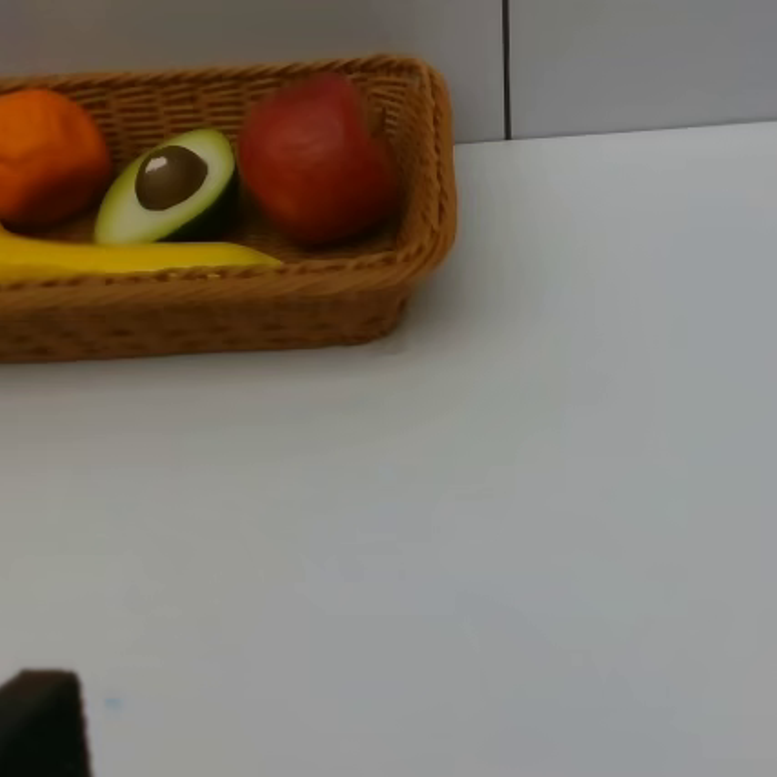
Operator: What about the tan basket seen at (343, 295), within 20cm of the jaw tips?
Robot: no
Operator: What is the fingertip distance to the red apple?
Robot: 45.0cm
